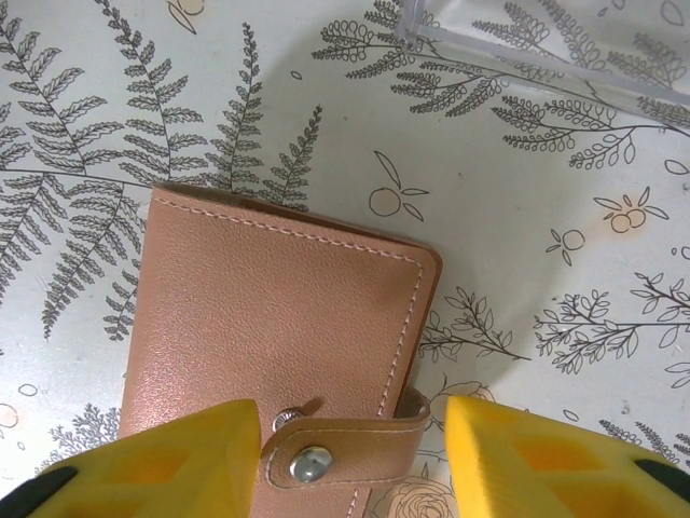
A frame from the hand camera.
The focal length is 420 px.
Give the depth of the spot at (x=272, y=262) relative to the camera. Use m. 0.101 m
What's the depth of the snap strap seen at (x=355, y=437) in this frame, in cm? 10.0 cm
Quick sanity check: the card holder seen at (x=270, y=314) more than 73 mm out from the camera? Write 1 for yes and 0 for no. 1
